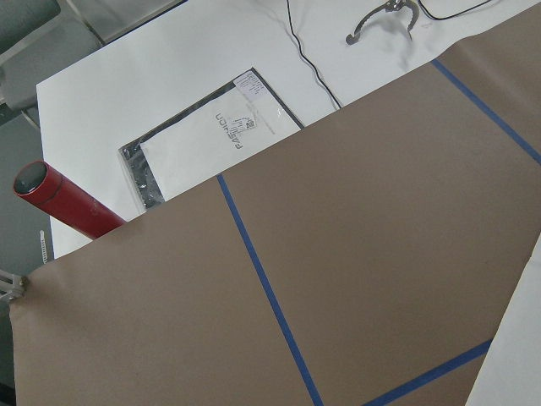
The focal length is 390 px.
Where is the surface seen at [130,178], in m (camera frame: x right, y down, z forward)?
(-0.302, -0.057, 0.847)

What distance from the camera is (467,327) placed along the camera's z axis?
0.453 m

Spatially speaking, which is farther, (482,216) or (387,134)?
(387,134)

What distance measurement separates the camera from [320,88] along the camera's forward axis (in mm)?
822

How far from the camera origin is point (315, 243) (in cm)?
55.1

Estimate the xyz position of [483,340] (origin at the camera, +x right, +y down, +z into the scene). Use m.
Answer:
(0.240, 0.153, 0.443)

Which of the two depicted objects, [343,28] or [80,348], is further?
[343,28]

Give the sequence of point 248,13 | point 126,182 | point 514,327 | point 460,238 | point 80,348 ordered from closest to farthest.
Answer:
point 514,327, point 460,238, point 80,348, point 126,182, point 248,13

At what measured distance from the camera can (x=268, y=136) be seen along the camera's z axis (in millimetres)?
799

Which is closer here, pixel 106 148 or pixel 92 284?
pixel 92 284

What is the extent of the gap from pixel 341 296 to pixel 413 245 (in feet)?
0.377

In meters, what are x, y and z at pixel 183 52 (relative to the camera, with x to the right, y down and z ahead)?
(-0.224, -0.388, 1.001)

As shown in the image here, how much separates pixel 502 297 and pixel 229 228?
369 millimetres

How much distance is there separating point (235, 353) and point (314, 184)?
0.263 m

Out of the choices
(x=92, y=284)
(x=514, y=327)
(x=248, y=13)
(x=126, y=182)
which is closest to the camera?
(x=514, y=327)

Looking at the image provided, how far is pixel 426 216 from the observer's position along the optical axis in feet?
1.726

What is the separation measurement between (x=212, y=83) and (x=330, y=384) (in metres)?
0.703

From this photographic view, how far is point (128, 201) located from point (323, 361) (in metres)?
0.532

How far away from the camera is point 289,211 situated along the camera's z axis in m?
0.585

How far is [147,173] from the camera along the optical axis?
841mm

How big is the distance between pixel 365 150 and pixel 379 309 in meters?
0.241

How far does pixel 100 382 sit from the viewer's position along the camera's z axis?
540 millimetres

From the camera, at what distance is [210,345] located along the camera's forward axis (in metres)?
0.523
